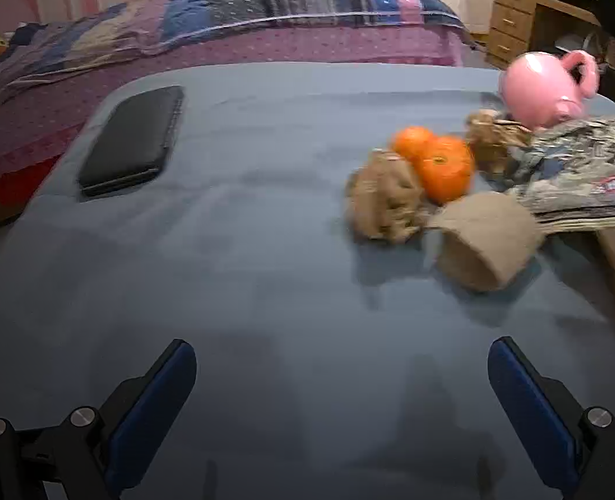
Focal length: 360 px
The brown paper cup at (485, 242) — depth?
15.6 centimetres

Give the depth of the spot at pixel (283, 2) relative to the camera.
90.7 centimetres

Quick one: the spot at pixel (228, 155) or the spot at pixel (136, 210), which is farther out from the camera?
The spot at pixel (228, 155)

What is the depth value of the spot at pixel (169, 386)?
9.0 centimetres

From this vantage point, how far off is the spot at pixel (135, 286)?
18.1 centimetres

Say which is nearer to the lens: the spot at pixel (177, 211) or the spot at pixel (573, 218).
The spot at pixel (573, 218)

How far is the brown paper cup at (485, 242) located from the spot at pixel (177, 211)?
18.3 centimetres

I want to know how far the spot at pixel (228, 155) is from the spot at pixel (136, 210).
8.1 centimetres

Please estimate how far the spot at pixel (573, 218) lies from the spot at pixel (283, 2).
107.8 centimetres

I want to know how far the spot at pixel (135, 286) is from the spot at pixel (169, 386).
10.8 centimetres

